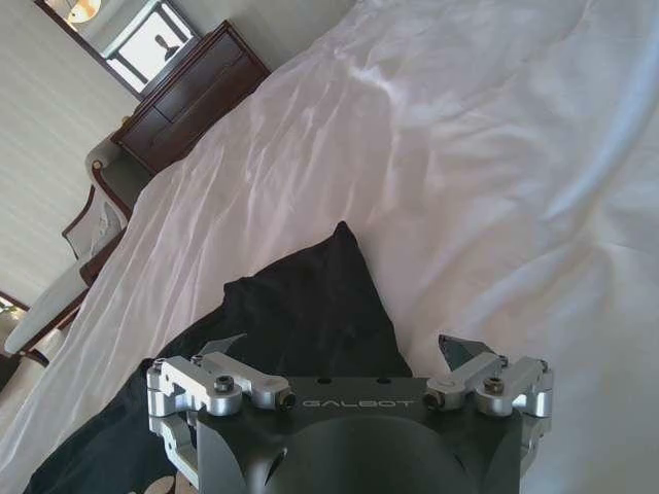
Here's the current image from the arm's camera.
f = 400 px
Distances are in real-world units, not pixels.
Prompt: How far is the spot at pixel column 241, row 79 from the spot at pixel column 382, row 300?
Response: Around 270.2 cm.

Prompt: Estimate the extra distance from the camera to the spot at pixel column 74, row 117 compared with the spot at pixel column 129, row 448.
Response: The spot at pixel column 74, row 117 is farther by 263.2 cm.

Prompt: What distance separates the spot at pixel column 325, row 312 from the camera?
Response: The camera is 33.2 cm from the spot at pixel column 325, row 312.

